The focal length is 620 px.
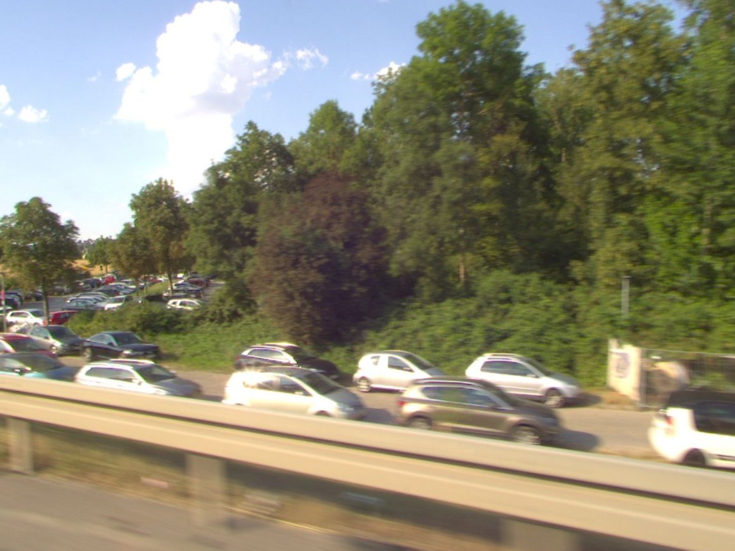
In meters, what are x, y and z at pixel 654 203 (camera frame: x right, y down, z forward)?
(13.26, -3.17, 29.19)

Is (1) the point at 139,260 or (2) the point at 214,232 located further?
(1) the point at 139,260

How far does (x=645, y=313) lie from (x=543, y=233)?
26.6 feet

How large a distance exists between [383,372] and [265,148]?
28275mm

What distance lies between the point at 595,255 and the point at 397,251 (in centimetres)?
1026

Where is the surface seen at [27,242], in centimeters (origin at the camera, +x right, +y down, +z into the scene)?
(-2136, -201, 3811)

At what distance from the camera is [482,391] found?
1589cm

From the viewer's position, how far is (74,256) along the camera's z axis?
129 ft

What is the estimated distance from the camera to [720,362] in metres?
25.0

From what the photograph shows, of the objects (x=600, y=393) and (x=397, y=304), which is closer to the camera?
(x=600, y=393)

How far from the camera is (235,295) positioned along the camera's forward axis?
38.2 metres

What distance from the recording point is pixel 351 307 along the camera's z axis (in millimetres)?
28395

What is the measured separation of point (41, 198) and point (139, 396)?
25.3 metres

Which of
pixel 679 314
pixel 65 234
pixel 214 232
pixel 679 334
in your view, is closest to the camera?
pixel 679 334

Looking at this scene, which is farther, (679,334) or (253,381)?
(679,334)

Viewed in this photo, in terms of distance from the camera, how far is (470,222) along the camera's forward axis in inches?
1263

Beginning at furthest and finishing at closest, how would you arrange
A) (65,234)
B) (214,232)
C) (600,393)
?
(65,234), (214,232), (600,393)

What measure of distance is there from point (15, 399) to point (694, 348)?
2525 cm

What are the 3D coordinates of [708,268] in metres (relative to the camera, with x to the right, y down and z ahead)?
(15.71, -0.32, 29.16)

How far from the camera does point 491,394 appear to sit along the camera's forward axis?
51.9 feet

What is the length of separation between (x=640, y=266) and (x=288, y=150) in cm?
2755

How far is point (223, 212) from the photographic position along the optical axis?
37024 millimetres

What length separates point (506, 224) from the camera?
35885 mm
